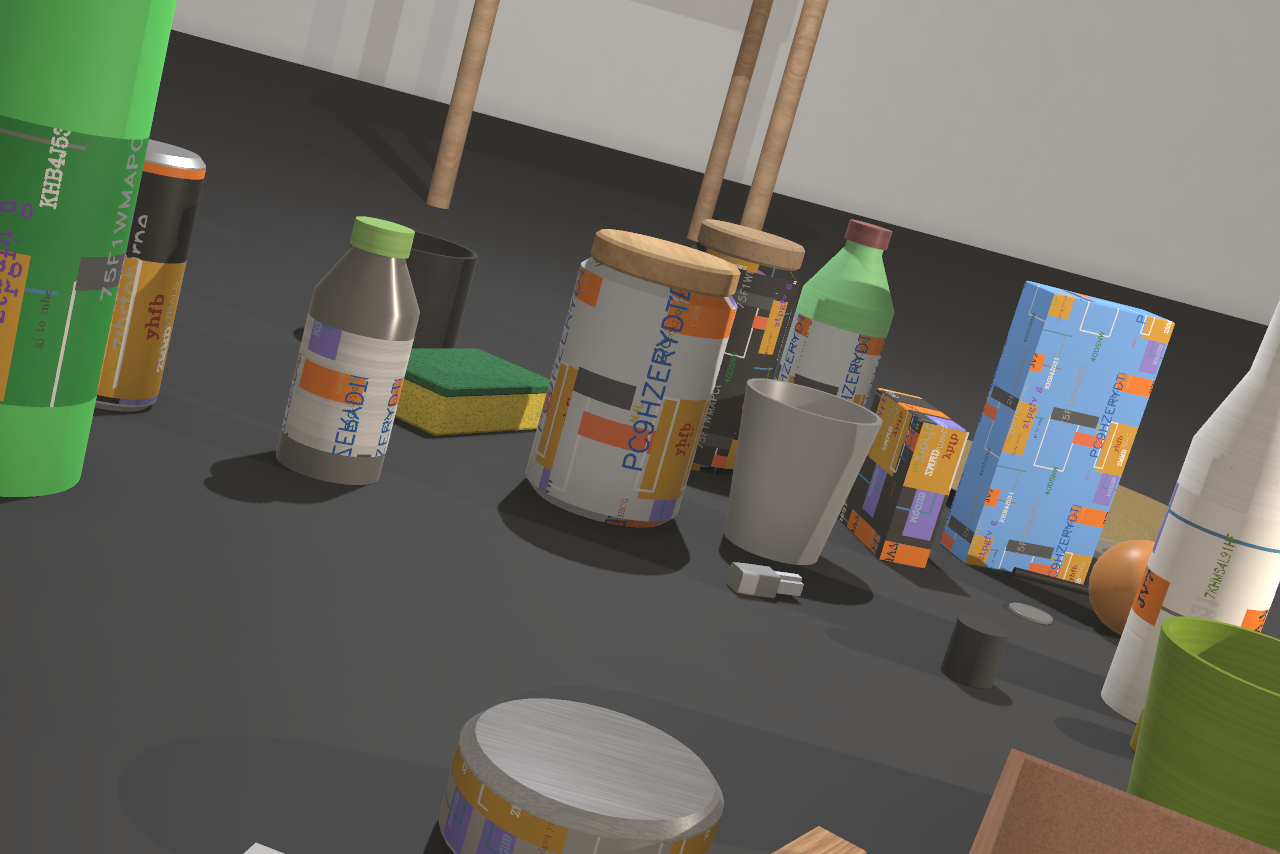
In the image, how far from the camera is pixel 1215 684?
0.58m

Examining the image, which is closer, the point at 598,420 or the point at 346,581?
the point at 346,581

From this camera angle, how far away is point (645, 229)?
2.35 metres

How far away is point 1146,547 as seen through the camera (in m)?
0.92

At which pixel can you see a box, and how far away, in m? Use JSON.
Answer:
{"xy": [904, 479], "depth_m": 0.940}

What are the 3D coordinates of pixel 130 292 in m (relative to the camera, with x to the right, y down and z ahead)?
(-0.254, -0.067, 0.810)

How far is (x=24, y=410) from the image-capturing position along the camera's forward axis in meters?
0.67

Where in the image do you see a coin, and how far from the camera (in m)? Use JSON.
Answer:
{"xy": [1030, 613], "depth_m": 0.922}

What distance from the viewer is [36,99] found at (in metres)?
0.63

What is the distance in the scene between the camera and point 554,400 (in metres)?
0.88

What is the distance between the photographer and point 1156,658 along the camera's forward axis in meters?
0.61

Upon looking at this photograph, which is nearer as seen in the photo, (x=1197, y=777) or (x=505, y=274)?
(x=1197, y=777)

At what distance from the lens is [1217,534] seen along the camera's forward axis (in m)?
0.77

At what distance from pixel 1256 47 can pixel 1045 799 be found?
12.792 ft

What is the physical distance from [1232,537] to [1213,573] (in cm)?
1.9

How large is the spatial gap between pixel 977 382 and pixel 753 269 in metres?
0.82

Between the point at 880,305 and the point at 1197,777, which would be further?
the point at 880,305

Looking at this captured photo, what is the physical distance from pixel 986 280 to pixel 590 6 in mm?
1260

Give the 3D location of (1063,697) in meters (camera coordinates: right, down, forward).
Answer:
(0.208, 0.133, 0.798)
